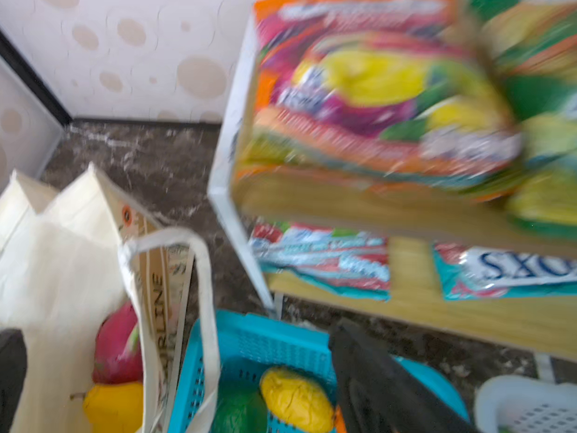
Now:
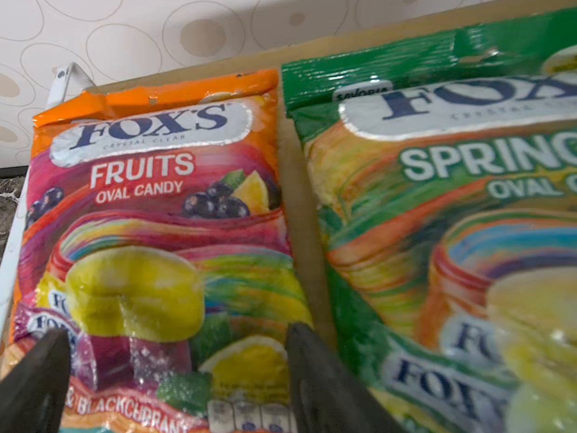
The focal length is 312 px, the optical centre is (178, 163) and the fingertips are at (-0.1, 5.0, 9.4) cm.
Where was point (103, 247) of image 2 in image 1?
[349, 48]
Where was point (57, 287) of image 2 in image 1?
[314, 66]
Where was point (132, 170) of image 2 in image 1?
[357, 18]
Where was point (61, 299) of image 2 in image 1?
[317, 73]
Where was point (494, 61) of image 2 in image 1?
out of view
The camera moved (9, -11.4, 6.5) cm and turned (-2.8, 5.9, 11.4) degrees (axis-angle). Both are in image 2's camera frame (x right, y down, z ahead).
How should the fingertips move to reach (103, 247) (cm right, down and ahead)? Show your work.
In image 1: (349, 48)
Lens distortion: small
With the camera's turn undone = (349, 48) rotated by (2.8, -5.9, -11.4) degrees = (286, 8)
Parallax in y = 8 − 247 = -239 px
Pixels from centre = 8 − 163 = -155 px
Depth = (focal length × move down − pixels from centre × move ahead) / parallax = (312 × (-11.4) − (-155) × 6.5) / (-239) = (-3556.8 − (-1007.5)) / (-239) = -2549.3 / (-239) = 10.7 cm
Right of the camera ≈ -2.6 cm
Down from the camera ≈ 2.7 cm
From the fingertips = (right, down, depth) − fingertips = (-2.6, 2.7, 10.7) − (-0.1, 5.0, 9.4) = (-2.5, -2.3, 1.3) cm
Would closing now pinch that exact spot? no
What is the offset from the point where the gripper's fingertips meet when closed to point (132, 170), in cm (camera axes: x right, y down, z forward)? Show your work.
In image 1: (357, 18)
Lens distortion: small
With the camera's turn undone = (357, 18) rotated by (2.8, -5.9, -11.4) degrees = (288, -23)
Parallax in y = -23 − 170 = -193 px
Pixels from centre = -23 − 163 = -186 px
Depth = (focal length × move down − pixels from centre × move ahead) / parallax = (312 × (-11.4) − (-186) × 6.5) / (-193) = (-3556.8 − (-1209)) / (-193) = -2347.8 / (-193) = 12.2 cm
Right of the camera = (x − centre x) × depth / focal length = (132 − 178) × 12.2 / 312 = -1.8 cm
Down from the camera = (y − centre y) × depth / focal length = (170 − 163) × 12.2 / 312 = 0.3 cm
From the fingertips = (right, down, depth) − fingertips = (-1.8, 0.3, 12.2) − (-0.1, 5.0, 9.4) = (-1.7, -4.7, 2.8) cm
Would closing now pinch that exact spot? no
